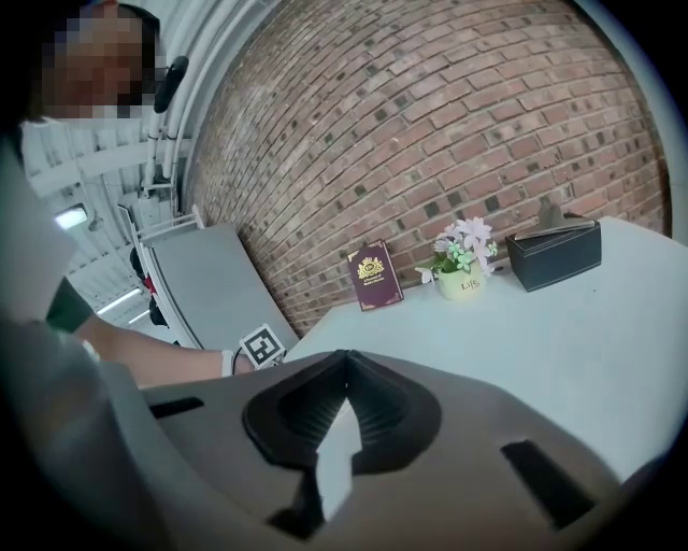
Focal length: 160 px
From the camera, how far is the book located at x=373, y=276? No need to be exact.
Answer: 55 cm.
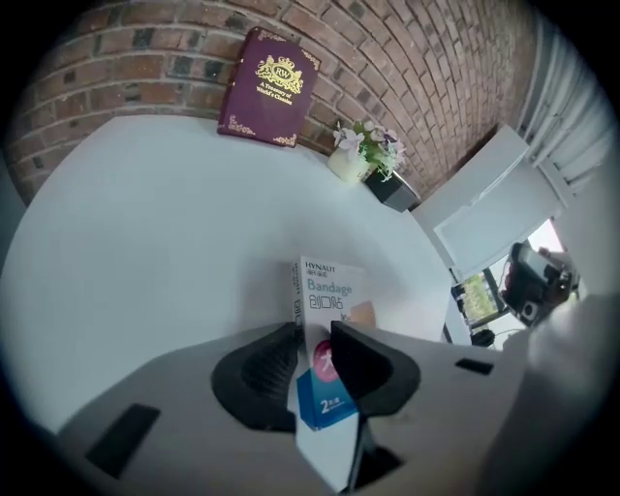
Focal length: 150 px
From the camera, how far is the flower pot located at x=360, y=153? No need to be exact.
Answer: 32 cm.
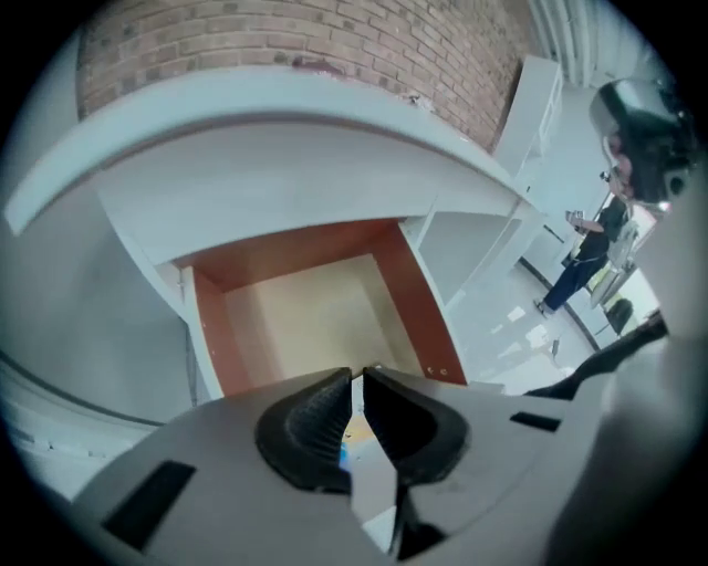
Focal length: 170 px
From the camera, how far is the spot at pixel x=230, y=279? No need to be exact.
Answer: 19 cm.
